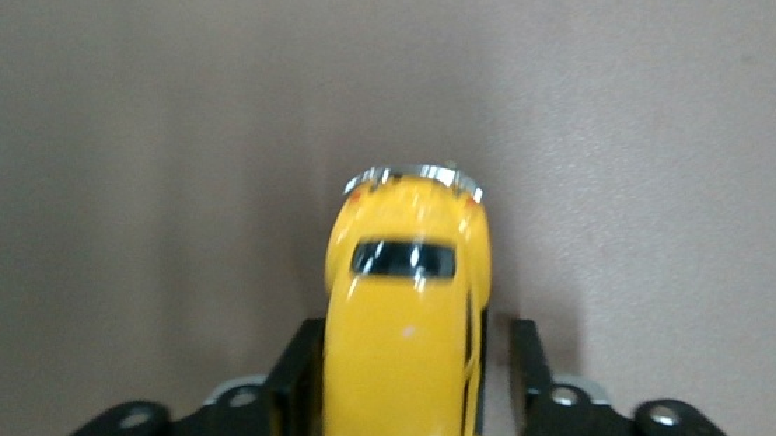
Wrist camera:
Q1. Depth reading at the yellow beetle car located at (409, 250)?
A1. It's roughly 121 millimeters from the lens.

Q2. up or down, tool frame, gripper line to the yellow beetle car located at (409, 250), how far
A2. Just 42 millimeters up.

